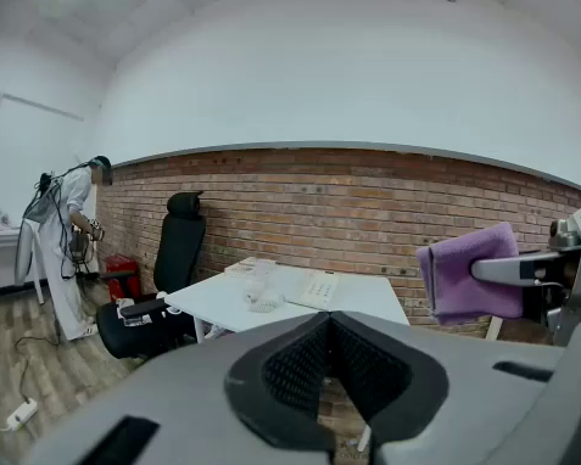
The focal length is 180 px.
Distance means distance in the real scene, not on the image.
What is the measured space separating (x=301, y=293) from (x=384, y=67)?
3.872 ft

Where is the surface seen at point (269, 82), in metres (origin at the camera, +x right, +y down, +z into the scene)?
(-0.154, -0.866, 0.893)

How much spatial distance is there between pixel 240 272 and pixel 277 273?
19.3cm

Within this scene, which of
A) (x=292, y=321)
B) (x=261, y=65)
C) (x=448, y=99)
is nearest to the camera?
(x=292, y=321)

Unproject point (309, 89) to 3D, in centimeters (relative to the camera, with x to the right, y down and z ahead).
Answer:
(7.7, -76.3, 82.2)

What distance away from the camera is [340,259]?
3.212 ft

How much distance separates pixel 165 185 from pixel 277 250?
112.2cm

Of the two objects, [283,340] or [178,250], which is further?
[178,250]

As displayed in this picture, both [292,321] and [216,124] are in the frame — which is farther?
[216,124]

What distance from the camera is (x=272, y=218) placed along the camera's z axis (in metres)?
1.095

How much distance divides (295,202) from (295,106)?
20.82 inches

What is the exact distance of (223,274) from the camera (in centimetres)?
87.9

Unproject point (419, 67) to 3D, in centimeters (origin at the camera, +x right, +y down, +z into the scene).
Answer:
(64.6, -89.0, 60.8)

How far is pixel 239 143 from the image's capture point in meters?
0.979

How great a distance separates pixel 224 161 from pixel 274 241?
2.102ft

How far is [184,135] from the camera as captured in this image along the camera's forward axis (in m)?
1.122

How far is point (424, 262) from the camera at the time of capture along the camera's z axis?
19.7 centimetres

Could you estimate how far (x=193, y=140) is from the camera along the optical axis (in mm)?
1097

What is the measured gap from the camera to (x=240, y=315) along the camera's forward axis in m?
0.537

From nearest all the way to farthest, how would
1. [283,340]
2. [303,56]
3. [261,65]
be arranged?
[283,340]
[303,56]
[261,65]

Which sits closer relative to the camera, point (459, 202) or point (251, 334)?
point (251, 334)

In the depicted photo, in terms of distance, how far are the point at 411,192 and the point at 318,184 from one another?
1.680ft

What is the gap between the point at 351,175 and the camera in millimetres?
926
